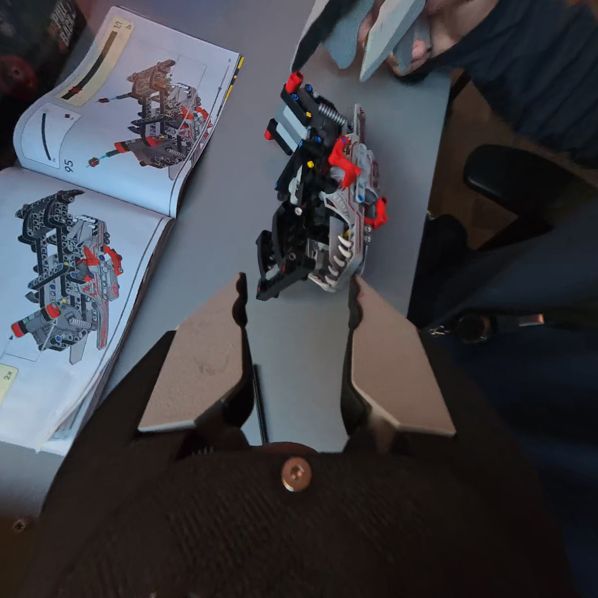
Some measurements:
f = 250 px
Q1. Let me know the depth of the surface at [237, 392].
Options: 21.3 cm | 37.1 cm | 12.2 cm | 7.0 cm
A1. 7.0 cm

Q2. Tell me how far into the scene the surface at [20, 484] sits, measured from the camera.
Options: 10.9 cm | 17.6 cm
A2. 17.6 cm

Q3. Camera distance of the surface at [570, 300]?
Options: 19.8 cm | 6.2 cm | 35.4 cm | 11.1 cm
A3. 19.8 cm

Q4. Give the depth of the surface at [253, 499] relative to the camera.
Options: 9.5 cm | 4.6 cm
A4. 4.6 cm

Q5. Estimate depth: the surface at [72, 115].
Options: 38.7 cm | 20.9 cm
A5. 20.9 cm

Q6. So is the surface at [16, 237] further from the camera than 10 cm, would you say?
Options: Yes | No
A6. Yes

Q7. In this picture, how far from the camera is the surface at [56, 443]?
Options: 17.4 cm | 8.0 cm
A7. 17.4 cm

